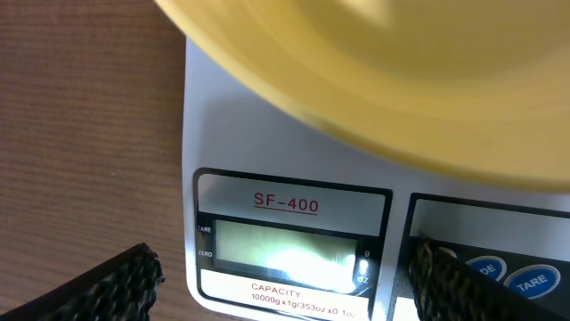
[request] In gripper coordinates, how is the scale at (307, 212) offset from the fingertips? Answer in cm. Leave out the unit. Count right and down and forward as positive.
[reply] (0.8, -1.3, 1.0)
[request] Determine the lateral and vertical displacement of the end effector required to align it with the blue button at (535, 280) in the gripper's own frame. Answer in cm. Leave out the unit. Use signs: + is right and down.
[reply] (7.8, 0.0)
